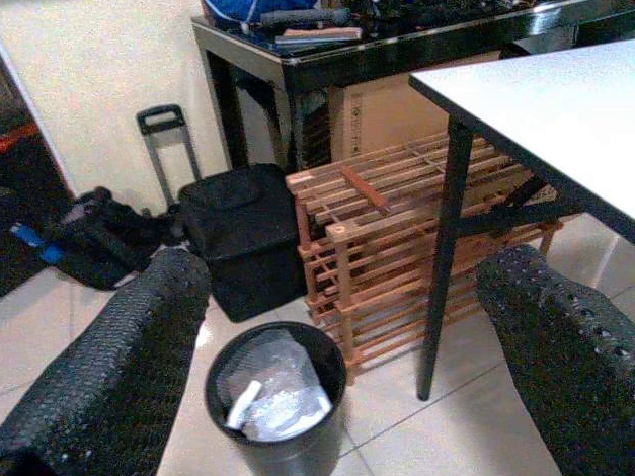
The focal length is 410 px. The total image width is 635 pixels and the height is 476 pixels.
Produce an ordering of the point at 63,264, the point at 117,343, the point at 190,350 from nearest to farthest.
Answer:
the point at 117,343, the point at 190,350, the point at 63,264

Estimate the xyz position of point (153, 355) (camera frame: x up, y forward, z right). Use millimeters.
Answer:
(-20, 71, -28)

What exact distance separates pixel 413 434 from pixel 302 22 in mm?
914

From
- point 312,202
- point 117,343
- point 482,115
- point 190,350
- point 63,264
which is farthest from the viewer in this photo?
point 63,264

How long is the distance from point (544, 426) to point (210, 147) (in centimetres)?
150.5

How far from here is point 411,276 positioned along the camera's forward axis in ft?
2.797

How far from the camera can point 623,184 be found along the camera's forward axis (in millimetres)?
342

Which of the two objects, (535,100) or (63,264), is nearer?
(535,100)

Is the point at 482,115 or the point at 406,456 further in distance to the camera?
the point at 406,456

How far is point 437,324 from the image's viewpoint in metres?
0.763

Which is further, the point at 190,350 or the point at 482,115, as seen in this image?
the point at 482,115

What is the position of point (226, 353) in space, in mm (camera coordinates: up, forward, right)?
(-212, 753, -167)

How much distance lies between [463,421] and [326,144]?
65.3cm

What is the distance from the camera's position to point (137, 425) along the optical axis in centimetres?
6.6

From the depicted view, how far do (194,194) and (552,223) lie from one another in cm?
98.0

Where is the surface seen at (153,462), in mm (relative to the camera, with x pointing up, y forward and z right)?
(-39, 72, -29)

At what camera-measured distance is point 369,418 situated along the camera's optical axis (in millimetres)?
897

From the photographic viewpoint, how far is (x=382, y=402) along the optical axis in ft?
3.024

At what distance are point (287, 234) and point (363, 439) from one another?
19.56 inches

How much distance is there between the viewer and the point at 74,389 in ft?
0.189

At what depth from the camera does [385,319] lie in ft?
3.341

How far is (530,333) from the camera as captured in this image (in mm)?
83

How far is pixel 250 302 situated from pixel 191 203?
0.370 metres
